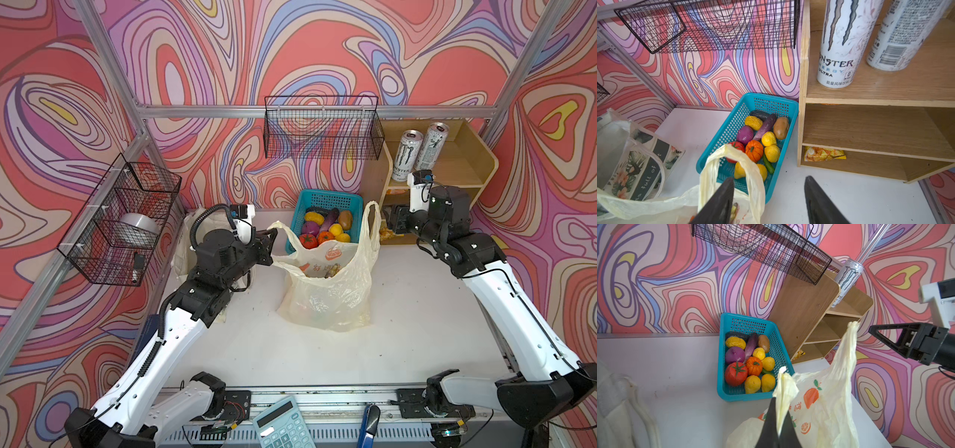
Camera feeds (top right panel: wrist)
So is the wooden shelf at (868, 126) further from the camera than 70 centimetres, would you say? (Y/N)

N

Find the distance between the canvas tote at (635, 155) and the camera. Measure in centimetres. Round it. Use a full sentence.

The distance from the camera to the canvas tote at (635, 155) is 38 centimetres.

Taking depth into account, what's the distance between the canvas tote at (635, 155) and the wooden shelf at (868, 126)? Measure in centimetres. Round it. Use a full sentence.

A string stretched from the canvas tote at (635, 155) to the wooden shelf at (868, 126) would measure 67 centimetres.

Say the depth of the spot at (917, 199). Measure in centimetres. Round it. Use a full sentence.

From the viewpoint of this photo, the spot at (917, 199) is 35 centimetres away.

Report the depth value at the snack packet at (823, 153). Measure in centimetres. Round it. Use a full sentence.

The camera depth at the snack packet at (823, 153) is 42 centimetres.

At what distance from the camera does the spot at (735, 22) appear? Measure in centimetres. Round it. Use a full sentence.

The spot at (735, 22) appears at a camera distance of 41 centimetres.

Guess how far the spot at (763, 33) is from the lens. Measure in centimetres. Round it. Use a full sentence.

In this image, the depth of the spot at (763, 33) is roughly 41 centimetres.

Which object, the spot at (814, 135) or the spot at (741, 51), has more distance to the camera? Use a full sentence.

Given the spot at (814, 135) and the spot at (741, 51), the farther one from the lens is the spot at (741, 51).

